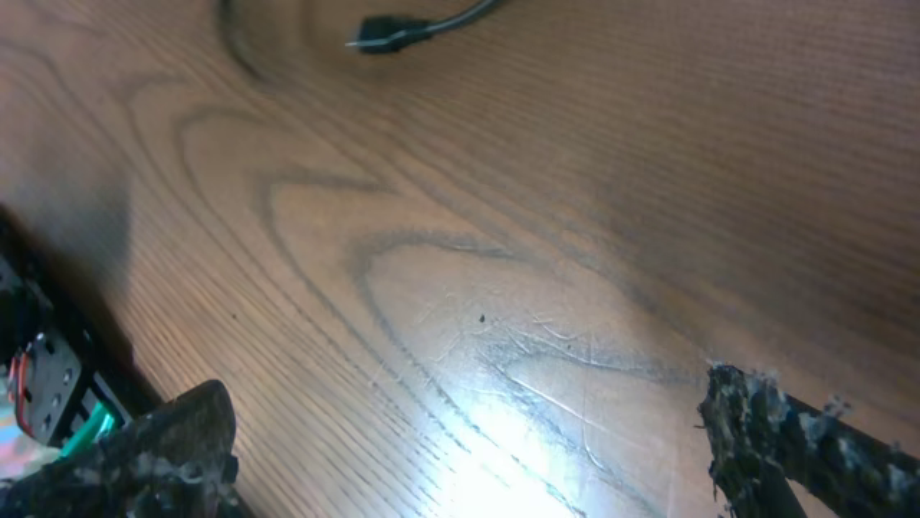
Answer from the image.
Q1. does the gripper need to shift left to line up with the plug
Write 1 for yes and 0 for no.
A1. 1

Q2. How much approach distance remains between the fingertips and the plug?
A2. The approach-axis offset between the TCP and the plug is 22.8cm.

